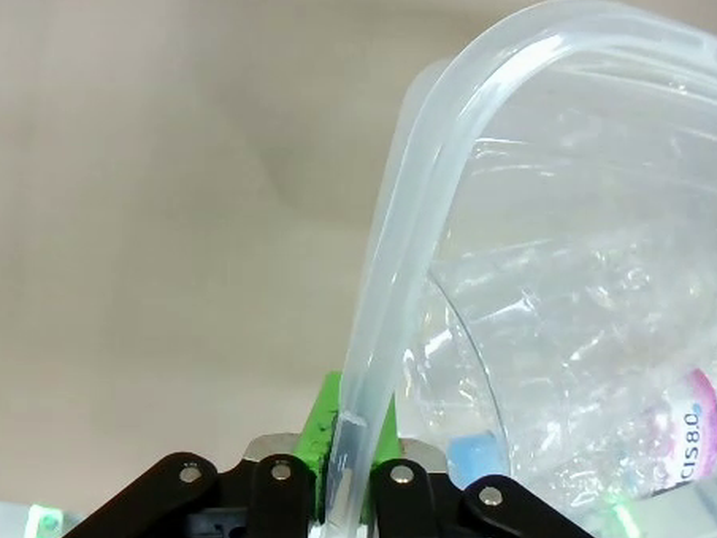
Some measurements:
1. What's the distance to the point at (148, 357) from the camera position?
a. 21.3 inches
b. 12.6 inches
b
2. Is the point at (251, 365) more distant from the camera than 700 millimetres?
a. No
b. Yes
a
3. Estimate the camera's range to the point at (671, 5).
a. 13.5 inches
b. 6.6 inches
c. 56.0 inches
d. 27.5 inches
a
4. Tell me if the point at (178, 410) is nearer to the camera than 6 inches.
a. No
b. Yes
a
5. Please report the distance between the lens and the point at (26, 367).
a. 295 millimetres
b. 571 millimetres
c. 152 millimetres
a
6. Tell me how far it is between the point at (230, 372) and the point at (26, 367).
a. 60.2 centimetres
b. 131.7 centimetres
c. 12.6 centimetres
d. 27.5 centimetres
c
